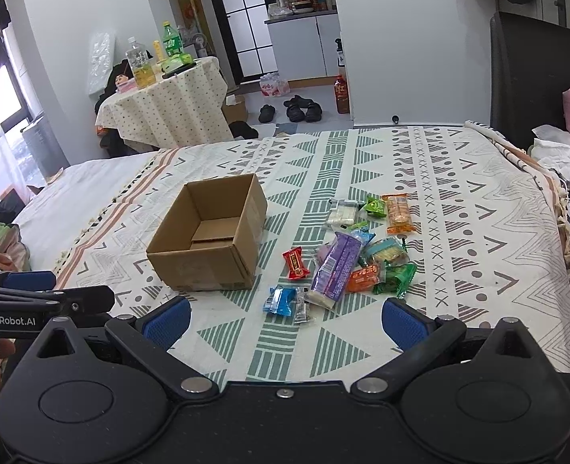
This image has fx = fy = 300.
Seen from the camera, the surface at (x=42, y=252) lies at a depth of 27.9 in.
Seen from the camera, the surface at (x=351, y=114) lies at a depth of 67.1 in.
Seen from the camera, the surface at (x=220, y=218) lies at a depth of 23.6 in.
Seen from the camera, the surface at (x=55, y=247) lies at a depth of 27.9 in.
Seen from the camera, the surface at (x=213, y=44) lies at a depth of 115.5 in.
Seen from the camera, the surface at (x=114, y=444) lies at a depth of 1.4 in.
